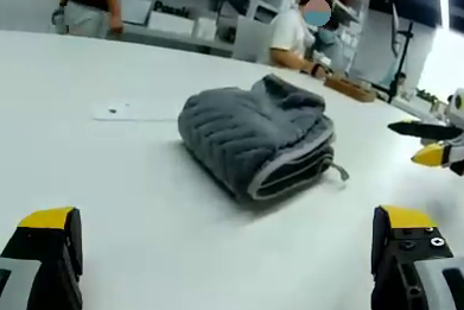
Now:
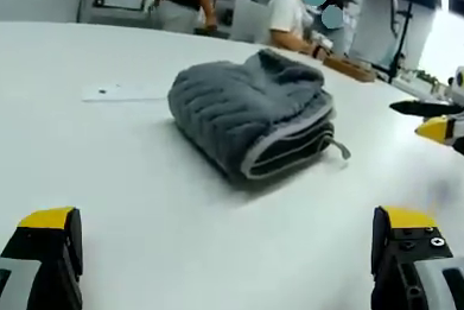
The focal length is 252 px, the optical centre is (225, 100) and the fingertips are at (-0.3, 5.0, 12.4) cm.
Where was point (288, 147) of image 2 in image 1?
[292, 170]
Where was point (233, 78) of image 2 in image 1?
[241, 105]
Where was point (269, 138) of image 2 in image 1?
[275, 162]
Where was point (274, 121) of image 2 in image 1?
[280, 147]
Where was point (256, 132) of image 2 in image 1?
[263, 157]
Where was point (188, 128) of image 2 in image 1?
[197, 150]
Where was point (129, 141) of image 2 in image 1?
[137, 160]
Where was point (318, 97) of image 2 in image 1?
[319, 123]
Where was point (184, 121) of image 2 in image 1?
[193, 144]
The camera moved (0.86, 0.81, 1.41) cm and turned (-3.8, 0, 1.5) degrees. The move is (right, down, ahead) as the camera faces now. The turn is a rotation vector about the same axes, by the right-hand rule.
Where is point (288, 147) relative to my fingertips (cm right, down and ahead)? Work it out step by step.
In image 1: (292, 170)
Lens distortion: small
Without the rotation = (292, 170) rotated by (3.8, 0, -1.5) degrees = (293, 151)
Shift in x = 293 − 288 = 5 px, too small to triangulate
Estimated depth ≈ 23.0 cm
Right of the camera ≈ 6.0 cm
Down from the camera ≈ 4.4 cm
From the fingertips = (right, down, depth) − fingertips = (6.0, 4.4, 23.0) − (-0.3, 5.0, 12.4) = (6.3, -0.6, 10.6) cm
Would closing now pinch that exact spot? no
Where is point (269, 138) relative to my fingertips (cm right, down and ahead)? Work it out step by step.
In image 1: (275, 162)
Lens distortion: small
Without the rotation = (275, 162) rotated by (3.8, 0, -1.5) degrees = (276, 143)
Shift in x = 276 − 269 = 7 px, too small to triangulate
Estimated depth ≈ 18.9 cm
Right of the camera = (x − centre x) × depth / focal length = (269 − 225) × 18.9 / 252 = 3.3 cm
Down from the camera = (y − centre y) × depth / focal length = (138 − 100) × 18.9 / 252 = 2.8 cm
From the fingertips = (right, down, depth) − fingertips = (3.3, 2.8, 18.9) − (-0.3, 5.0, 12.4) = (3.6, -2.2, 6.5) cm
Would closing now pinch that exact spot? no
